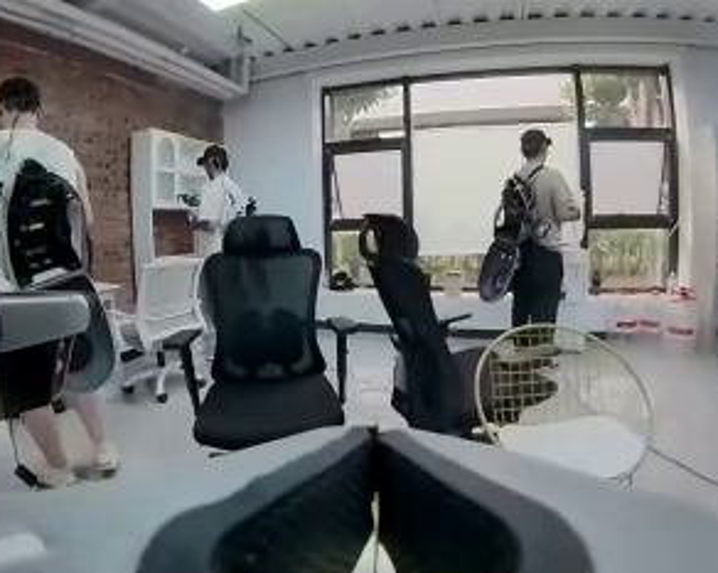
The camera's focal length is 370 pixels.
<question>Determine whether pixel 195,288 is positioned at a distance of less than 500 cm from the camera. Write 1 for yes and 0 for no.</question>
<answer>1</answer>
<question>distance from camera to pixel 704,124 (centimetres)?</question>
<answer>255.4 cm.</answer>
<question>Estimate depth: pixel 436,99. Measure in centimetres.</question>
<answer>366.9 cm.</answer>
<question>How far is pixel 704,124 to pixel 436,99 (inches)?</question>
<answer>109.3 in.</answer>
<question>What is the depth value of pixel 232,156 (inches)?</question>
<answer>168.1 in.</answer>
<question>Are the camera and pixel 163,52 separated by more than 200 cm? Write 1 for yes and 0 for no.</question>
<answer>1</answer>
